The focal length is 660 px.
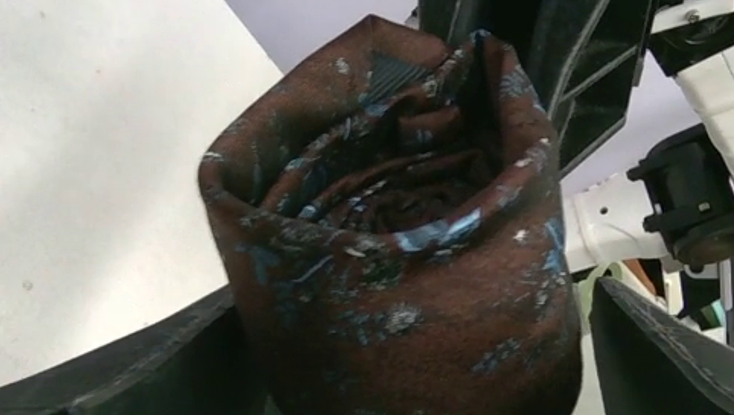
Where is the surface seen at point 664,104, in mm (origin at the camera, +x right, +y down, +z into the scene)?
(357, -124, 748)

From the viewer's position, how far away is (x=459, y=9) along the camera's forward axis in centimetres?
15.7

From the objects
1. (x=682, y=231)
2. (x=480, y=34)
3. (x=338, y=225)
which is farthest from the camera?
(x=682, y=231)

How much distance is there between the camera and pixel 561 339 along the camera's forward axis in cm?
10.6

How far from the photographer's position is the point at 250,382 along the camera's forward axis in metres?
0.134

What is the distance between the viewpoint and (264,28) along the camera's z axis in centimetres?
79.6

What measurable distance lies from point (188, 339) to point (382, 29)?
71mm

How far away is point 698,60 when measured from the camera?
1.040 feet

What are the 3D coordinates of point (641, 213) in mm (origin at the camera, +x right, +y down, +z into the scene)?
(215, 5, 491)

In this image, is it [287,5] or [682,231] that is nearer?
[682,231]

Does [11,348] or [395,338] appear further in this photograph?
[11,348]

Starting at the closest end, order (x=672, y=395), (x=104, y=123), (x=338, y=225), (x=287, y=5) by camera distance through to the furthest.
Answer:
(x=672, y=395), (x=338, y=225), (x=104, y=123), (x=287, y=5)

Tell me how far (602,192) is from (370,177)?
430 millimetres

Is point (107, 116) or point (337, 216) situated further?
point (107, 116)

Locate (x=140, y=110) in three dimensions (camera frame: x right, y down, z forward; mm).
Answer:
(-182, -80, 569)

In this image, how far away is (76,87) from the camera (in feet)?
1.714

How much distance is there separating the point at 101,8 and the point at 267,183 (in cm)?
52.8

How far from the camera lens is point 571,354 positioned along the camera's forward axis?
0.111 metres

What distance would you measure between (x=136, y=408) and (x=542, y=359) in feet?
0.194

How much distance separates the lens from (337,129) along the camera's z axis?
12.5cm

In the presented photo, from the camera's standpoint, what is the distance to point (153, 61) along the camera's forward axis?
0.602 meters

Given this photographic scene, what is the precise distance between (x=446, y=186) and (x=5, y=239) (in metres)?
0.385

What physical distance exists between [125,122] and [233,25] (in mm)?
224
